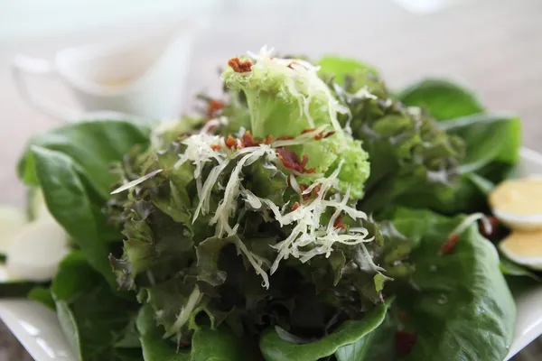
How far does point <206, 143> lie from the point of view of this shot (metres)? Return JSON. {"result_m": 0.337}
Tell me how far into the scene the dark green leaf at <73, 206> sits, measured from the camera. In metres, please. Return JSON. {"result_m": 0.390}
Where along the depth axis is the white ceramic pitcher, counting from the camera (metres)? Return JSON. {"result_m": 0.573}
